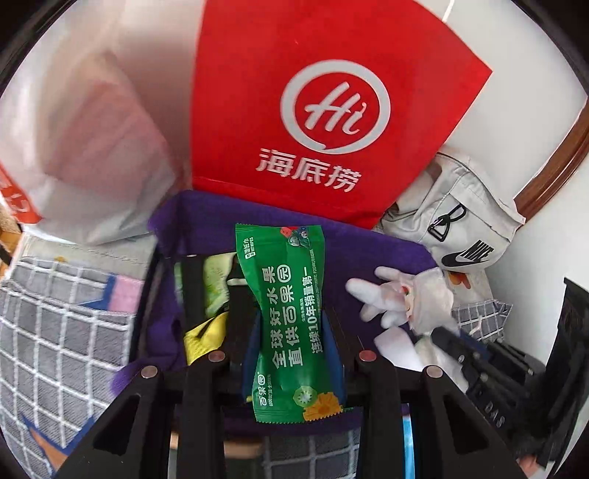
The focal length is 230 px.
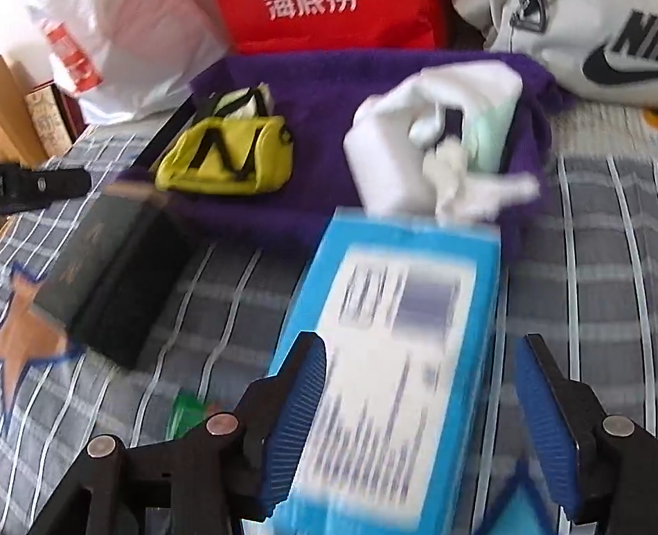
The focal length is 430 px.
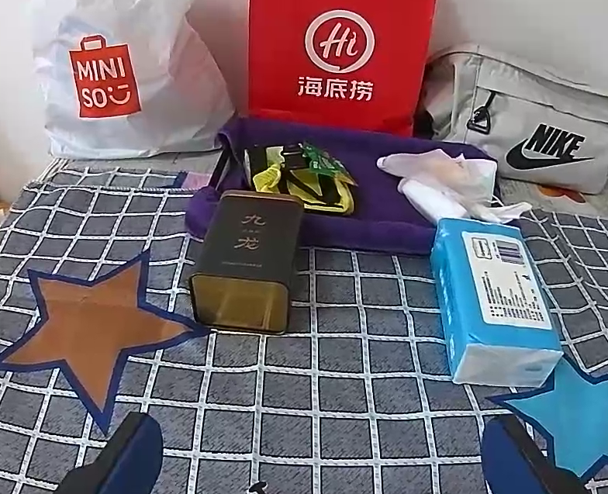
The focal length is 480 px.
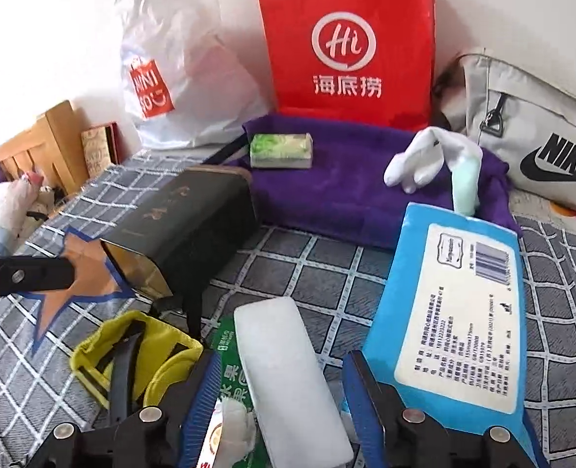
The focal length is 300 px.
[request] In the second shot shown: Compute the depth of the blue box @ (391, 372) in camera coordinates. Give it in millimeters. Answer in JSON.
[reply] {"result_mm": 169}
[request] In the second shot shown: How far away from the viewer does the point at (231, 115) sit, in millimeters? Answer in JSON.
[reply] {"result_mm": 363}
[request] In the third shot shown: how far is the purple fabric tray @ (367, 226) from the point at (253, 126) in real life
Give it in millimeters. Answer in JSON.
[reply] {"result_mm": 246}
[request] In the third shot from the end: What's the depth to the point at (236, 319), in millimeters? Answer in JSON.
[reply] {"result_mm": 277}
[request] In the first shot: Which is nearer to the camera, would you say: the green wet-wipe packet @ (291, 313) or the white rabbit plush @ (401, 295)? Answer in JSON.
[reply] {"result": "green wet-wipe packet"}
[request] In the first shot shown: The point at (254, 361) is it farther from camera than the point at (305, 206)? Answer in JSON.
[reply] {"result": false}
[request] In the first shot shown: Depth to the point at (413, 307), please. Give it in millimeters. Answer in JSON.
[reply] {"result_mm": 204}
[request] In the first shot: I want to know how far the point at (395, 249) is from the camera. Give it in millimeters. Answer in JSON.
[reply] {"result_mm": 274}
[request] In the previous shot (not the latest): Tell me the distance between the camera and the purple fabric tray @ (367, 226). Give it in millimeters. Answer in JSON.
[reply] {"result_mm": 468}
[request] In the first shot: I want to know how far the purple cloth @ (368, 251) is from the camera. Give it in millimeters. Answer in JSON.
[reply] {"result_mm": 270}
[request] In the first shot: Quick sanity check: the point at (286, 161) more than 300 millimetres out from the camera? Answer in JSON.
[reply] {"result": false}
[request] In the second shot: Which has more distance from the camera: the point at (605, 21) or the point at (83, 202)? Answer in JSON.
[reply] {"result": "point at (83, 202)"}
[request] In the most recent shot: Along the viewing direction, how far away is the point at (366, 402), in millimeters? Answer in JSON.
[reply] {"result_mm": 76}
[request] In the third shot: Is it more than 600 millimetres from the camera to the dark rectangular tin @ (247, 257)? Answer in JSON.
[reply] {"result": false}
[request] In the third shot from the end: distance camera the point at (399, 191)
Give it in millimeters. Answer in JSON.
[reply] {"result_mm": 226}
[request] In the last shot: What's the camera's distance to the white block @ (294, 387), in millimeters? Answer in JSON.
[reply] {"result_mm": 105}
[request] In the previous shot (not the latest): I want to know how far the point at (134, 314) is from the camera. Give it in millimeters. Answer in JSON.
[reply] {"result_mm": 399}
